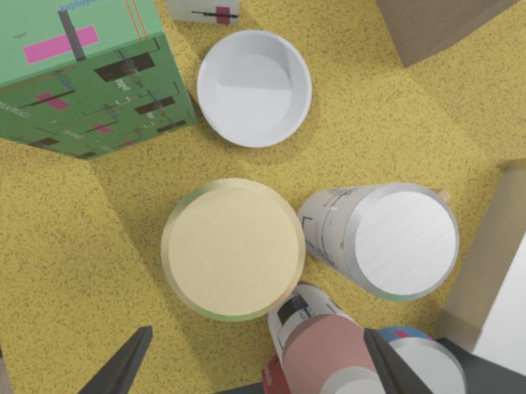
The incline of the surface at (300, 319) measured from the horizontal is 90 deg.
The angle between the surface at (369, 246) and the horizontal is 0 deg.
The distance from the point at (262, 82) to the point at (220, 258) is 16.4cm.
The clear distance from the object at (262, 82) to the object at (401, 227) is 4.5cm.
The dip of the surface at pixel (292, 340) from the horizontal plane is 89 deg.
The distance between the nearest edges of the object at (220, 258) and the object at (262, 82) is 2.8cm.
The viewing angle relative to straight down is 5 deg.
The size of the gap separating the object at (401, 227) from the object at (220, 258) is 1.4cm.
